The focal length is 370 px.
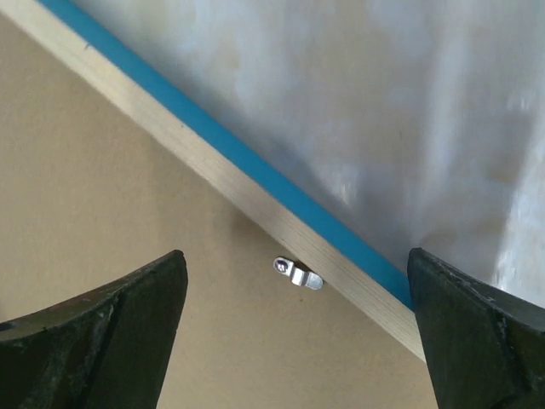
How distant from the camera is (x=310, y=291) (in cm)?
17.0

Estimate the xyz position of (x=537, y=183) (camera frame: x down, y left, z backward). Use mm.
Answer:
(-7, -92, -119)

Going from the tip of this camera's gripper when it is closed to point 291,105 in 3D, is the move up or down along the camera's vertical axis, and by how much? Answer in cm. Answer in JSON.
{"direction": "up", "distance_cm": 6.1}

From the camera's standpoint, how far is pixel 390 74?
12.7 centimetres

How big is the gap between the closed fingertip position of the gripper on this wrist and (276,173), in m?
0.04

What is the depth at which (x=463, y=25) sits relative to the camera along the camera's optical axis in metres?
0.11

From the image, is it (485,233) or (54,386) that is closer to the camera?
(54,386)

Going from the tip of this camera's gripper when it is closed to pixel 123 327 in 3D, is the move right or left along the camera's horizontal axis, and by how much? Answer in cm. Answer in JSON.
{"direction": "left", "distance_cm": 4.9}

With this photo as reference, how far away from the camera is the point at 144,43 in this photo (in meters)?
0.16

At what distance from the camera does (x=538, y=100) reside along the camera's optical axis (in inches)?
4.39

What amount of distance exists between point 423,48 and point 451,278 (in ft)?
0.25

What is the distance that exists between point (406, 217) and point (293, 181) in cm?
4.9

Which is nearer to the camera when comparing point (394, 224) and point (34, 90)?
point (394, 224)

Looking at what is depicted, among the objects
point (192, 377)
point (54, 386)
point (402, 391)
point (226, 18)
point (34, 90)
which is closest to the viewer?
point (54, 386)

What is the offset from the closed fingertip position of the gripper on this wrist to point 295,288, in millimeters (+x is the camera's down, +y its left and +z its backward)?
(18, -1, -25)

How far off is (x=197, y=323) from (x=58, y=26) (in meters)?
0.16

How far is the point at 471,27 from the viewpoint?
0.11 m

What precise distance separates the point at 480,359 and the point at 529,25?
100mm

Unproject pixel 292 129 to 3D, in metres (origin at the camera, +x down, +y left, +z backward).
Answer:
(-0.030, -0.008, -0.149)

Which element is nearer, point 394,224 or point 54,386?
point 54,386

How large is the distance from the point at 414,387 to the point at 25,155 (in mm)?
236

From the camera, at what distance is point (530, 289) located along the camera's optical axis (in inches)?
5.16

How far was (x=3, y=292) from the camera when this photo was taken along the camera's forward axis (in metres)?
0.27

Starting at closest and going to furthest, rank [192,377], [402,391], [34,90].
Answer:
1. [402,391]
2. [34,90]
3. [192,377]

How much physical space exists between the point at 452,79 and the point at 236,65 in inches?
3.23

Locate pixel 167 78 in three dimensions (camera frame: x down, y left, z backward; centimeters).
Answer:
(-5.4, 4.5, -16.4)

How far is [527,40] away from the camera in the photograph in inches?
4.24
